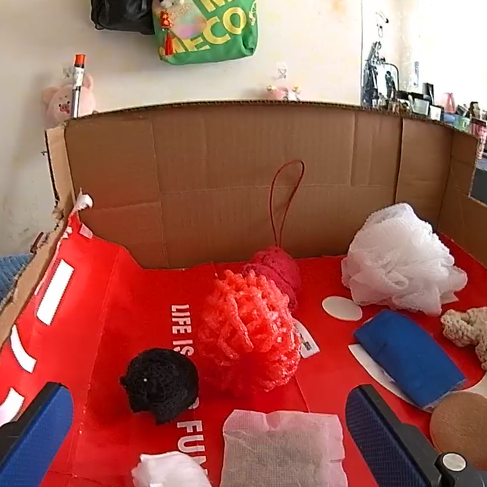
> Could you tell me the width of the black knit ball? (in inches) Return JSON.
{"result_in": 1.4}
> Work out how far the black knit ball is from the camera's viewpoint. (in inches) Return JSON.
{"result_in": 6.0}
